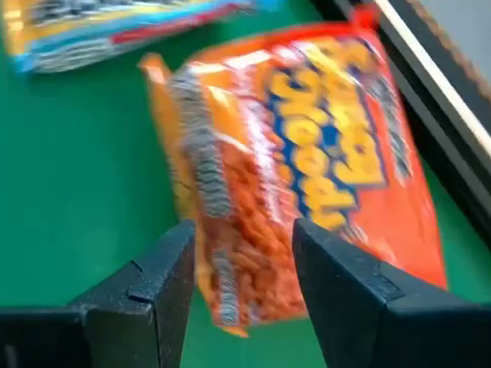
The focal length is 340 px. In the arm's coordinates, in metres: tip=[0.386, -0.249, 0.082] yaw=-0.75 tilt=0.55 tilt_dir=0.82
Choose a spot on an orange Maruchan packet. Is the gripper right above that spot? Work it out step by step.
Orange Maruchan packet: pixel (307, 150)
Spot straight below the gripper: (246, 240)
Gap right in the picture ≈ 0.027 m
Gap up in the picture ≈ 0.037 m
Picture right, in the arm's axes = (cos(yaw), sin(yaw)) = (cos(-0.75), sin(-0.75)) = (0.732, -0.682)
Picture up, in the arm's axes = (-sin(yaw), cos(yaw)) = (0.682, 0.732)
Move = gap right × picture right + gap up × picture up = 0.027 × (0.732, -0.682) + 0.037 × (0.682, 0.732) = (0.045, 0.009) m
New position = tip + move = (0.386, -0.249) + (0.045, 0.009) = (0.431, -0.240) m
Distance to move = √(0.045² + 0.009²) = 0.046 m
Lined up (within 0.02 m)? 0.046 ≥ 0.02, so no
